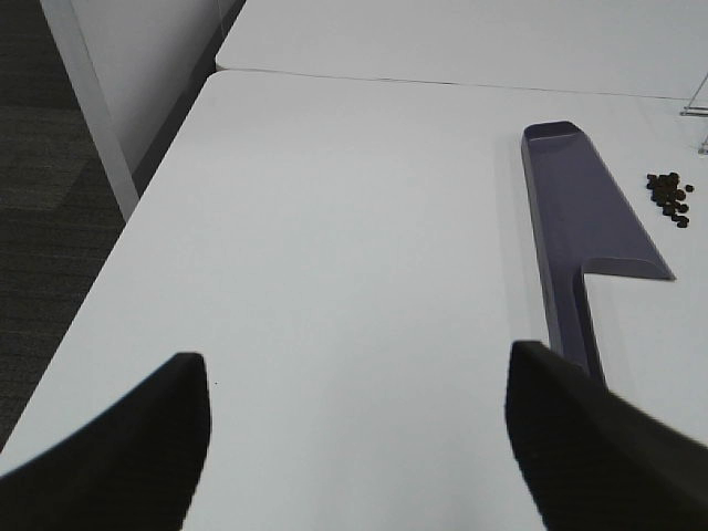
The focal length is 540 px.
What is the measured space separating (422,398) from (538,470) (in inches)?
11.65

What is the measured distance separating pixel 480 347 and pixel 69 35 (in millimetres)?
407

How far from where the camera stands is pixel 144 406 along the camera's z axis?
92 mm

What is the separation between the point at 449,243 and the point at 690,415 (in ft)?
0.717

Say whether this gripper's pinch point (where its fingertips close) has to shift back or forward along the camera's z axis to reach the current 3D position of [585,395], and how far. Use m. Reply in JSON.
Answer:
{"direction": "back", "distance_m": 0.028}

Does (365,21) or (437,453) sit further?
(365,21)

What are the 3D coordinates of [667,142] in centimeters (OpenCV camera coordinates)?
(33.7, -10.6, 58.8)

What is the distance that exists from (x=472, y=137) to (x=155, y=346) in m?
0.379

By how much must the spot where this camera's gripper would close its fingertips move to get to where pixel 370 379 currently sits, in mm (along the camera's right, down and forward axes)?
(13, 70, 281)

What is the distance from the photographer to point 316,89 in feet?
2.098

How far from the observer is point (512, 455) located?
36.8 cm

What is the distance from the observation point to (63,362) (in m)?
0.408

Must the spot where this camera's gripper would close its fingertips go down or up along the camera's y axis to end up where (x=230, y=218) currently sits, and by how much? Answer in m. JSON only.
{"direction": "up", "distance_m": 0.053}

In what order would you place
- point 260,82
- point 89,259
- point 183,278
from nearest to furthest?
point 183,278, point 260,82, point 89,259

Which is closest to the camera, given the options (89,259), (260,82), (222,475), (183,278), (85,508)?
(85,508)

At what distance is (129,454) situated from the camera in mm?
82

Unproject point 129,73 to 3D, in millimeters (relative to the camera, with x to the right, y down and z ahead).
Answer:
(-213, -161, 527)

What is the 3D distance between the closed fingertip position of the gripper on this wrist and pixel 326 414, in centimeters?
27.8

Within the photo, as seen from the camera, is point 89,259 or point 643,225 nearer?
point 643,225

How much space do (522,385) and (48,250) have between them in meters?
1.577

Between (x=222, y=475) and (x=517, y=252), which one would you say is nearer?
(x=222, y=475)

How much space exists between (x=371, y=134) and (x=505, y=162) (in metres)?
0.143

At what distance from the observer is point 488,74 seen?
66.4 cm

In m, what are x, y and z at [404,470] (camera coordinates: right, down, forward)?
(0.034, 0.150, 0.360)

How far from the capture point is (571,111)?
62.0cm

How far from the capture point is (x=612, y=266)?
18.79 inches

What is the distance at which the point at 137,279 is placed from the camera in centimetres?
45.7
